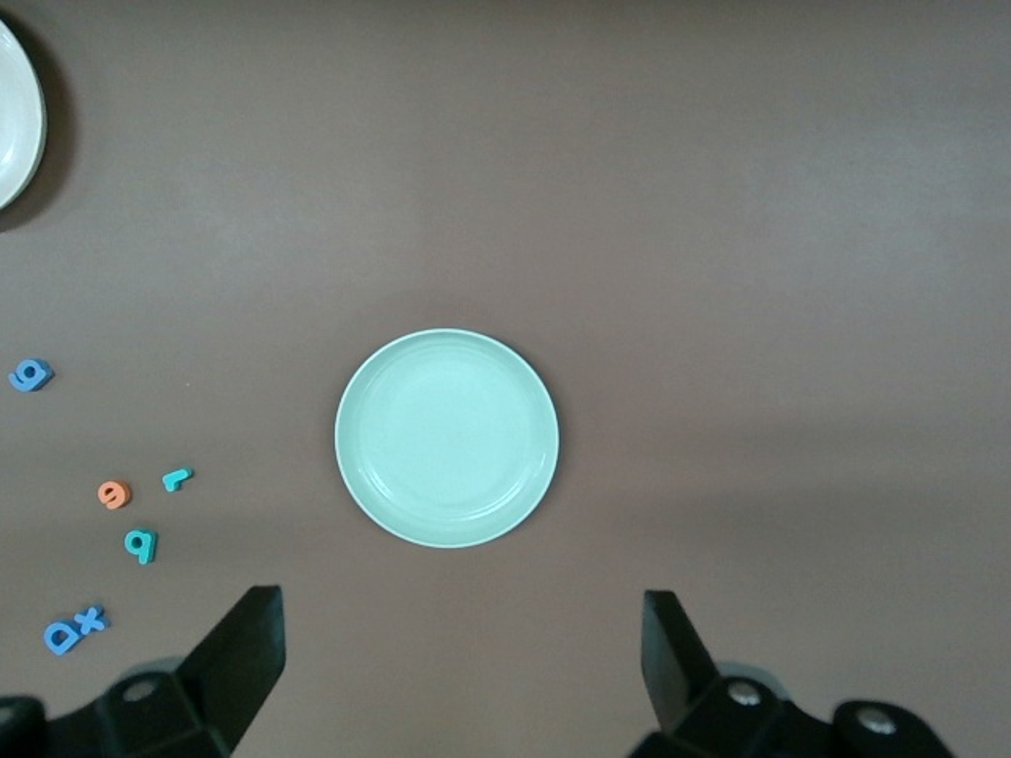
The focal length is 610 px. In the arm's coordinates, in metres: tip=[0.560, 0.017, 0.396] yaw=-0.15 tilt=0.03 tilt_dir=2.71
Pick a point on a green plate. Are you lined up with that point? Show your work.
Green plate: at (447, 422)
Spot straight below the gripper: (507, 401)
Error right in the image ≈ -0.055 m
Error up in the image ≈ -0.018 m
Image right, in the arm's axes = (cos(yaw), sin(yaw)) = (cos(-0.15), sin(-0.15)) = (0.989, -0.149)
Image up, in the arm's axes = (-sin(yaw), cos(yaw)) = (0.149, 0.989)
Move = error right × image right + error up × image up = -0.055 × (0.989, -0.149) + (-0.018) × (0.149, 0.989) = (-0.057, -0.010) m
New position = tip + move = (0.560, 0.017) + (-0.057, -0.010) = (0.503, 0.007) m
Length of the move = √((-0.057)² + (-0.010)²) = 0.058 m
Lined up (within 0.02 m)? 0.058 ≥ 0.02, so no
